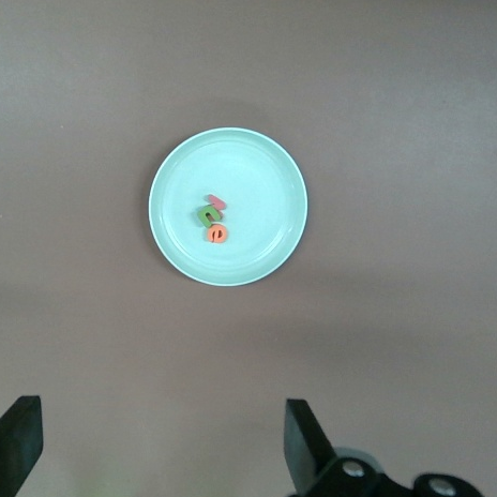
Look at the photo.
Is the blue plate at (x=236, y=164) positioned to the left or right of the gripper in this frame?
(A) left
(B) right
=> B
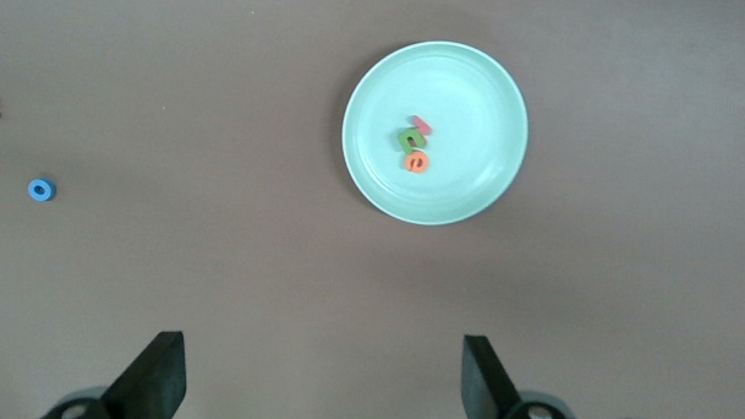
Is the mint-green plate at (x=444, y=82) positioned to the left or right of the gripper in this frame?
(A) left
(B) right
=> B
